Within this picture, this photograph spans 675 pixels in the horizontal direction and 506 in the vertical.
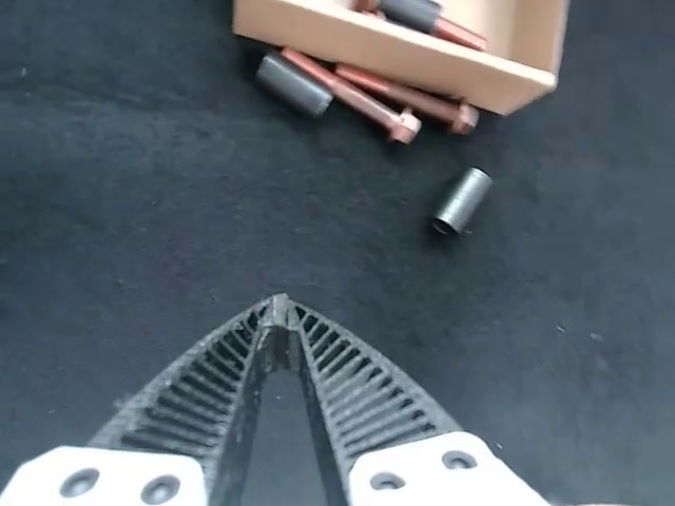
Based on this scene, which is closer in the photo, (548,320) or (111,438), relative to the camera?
(111,438)

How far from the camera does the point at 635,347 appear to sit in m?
0.26

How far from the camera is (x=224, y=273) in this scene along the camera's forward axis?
214mm

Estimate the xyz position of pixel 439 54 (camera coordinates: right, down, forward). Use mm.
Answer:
(51, -87, 218)

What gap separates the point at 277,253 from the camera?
0.726 feet

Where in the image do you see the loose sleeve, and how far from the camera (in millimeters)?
(462, 200), 240 millimeters

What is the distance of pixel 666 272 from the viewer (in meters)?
0.28

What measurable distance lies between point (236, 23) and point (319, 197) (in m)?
0.09

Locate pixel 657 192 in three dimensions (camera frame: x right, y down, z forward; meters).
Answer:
(0.192, -0.031, 0.279)

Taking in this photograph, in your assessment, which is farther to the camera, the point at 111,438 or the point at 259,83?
the point at 259,83

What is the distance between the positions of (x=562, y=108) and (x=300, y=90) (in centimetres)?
15.0

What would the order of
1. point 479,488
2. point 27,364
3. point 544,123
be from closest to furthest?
point 479,488 < point 27,364 < point 544,123

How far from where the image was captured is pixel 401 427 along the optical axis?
86 mm

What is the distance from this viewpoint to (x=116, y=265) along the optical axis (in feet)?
0.67

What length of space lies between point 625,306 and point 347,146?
178mm

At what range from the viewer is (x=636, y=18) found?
29.1 centimetres

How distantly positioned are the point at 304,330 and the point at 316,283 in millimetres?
107

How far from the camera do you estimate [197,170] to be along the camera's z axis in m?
0.22
